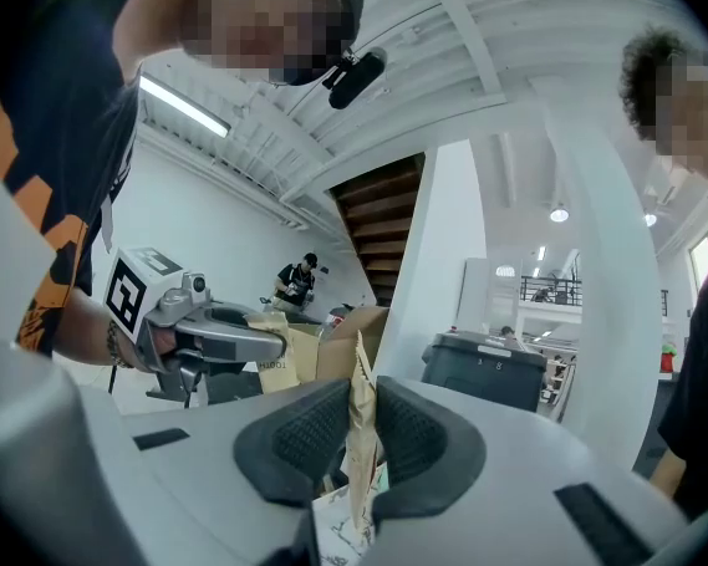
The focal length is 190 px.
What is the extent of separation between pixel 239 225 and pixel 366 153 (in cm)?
232.0

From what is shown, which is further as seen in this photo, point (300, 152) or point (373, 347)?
point (300, 152)

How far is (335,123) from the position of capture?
143.5 cm

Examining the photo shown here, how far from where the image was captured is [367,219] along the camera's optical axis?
2.231 meters

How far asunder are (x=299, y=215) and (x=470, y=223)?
245.5 cm

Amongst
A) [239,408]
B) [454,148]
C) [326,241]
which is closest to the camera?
[239,408]

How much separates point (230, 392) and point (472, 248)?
7.694ft

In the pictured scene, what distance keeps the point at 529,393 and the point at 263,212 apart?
3648 millimetres

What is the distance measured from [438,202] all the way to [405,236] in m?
0.873

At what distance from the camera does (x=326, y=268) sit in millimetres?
3754

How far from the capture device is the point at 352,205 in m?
2.274

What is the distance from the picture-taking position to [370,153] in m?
1.423

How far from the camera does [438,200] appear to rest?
45.58 inches

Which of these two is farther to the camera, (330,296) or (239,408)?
(330,296)

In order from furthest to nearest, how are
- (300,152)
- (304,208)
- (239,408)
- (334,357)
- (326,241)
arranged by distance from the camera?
(326,241)
(304,208)
(300,152)
(334,357)
(239,408)

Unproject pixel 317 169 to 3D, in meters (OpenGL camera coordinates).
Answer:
(-0.397, 1.206, -1.825)

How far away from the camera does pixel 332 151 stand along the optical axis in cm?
176.4

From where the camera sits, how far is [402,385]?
0.094 meters

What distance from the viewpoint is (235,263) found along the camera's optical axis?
2.729 m

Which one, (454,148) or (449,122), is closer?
(449,122)

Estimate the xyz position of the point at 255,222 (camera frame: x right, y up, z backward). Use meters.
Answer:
(-1.632, 1.004, -2.869)

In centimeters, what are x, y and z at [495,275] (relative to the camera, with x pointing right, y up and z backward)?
(131.4, 7.3, -147.3)

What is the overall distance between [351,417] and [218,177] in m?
3.317
